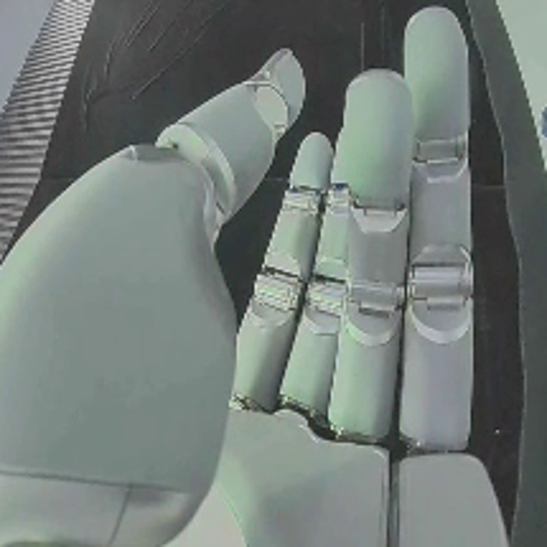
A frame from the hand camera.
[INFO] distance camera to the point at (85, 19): 45.7 in.
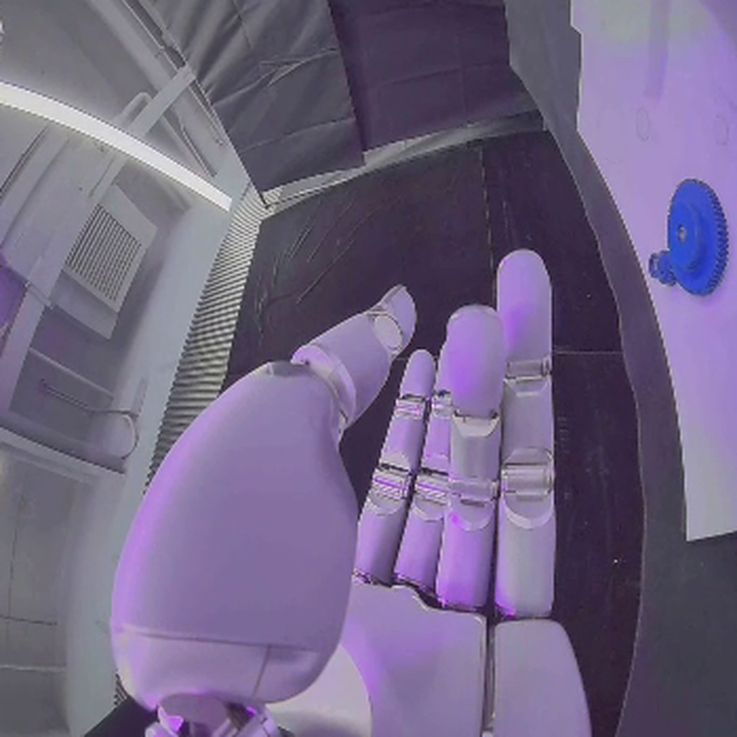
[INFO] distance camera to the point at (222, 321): 49.5 in.
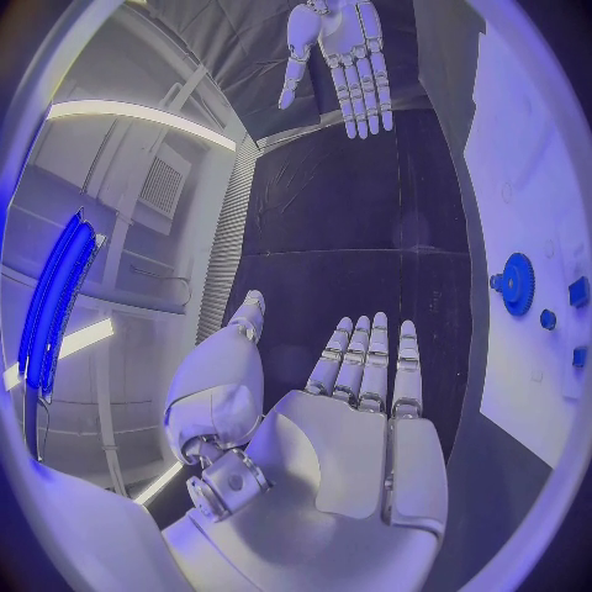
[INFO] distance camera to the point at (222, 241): 51.4 in.
